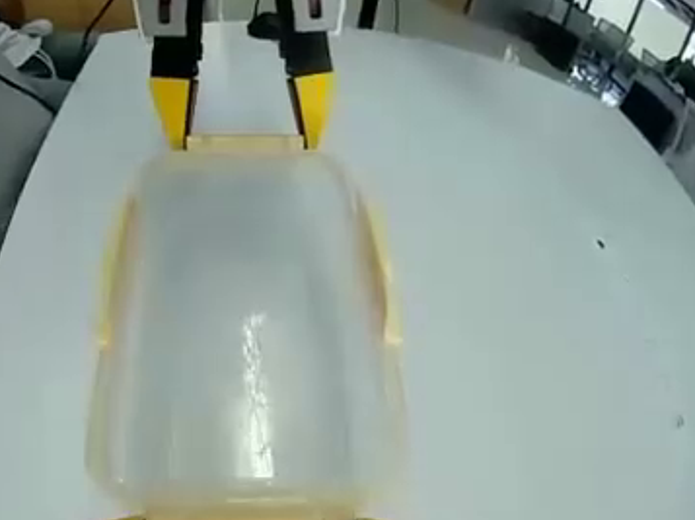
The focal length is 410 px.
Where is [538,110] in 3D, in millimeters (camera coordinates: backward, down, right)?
(-613, -258, 334)

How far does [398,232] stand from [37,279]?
0.275 meters

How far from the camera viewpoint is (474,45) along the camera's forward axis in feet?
11.006

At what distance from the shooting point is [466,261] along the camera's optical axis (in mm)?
328

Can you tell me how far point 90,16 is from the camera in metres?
1.352

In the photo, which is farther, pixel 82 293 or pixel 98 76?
pixel 98 76

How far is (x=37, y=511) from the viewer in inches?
5.51

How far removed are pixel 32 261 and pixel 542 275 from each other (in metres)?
0.420

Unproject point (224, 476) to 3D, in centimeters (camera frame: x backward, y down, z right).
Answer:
(-14.3, 8.7, -4.7)

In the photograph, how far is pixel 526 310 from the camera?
314 mm

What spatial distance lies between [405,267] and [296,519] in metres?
0.225

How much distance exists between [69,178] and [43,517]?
0.909ft

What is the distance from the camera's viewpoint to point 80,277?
237 millimetres

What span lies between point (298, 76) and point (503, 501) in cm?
26.6

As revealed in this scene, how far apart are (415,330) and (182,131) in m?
0.190

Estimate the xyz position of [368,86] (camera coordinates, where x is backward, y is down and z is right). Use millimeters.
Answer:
(-489, -218, 37)

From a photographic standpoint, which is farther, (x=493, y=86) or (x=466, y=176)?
(x=493, y=86)

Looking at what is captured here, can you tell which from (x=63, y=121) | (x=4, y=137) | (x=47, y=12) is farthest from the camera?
(x=47, y=12)

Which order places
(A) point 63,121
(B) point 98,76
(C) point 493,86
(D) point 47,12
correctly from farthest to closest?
(D) point 47,12 > (C) point 493,86 > (B) point 98,76 > (A) point 63,121

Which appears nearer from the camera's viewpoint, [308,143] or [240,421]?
[240,421]

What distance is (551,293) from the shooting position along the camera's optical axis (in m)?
0.336

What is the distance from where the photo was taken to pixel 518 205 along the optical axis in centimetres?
40.3

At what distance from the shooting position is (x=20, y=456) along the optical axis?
154 millimetres
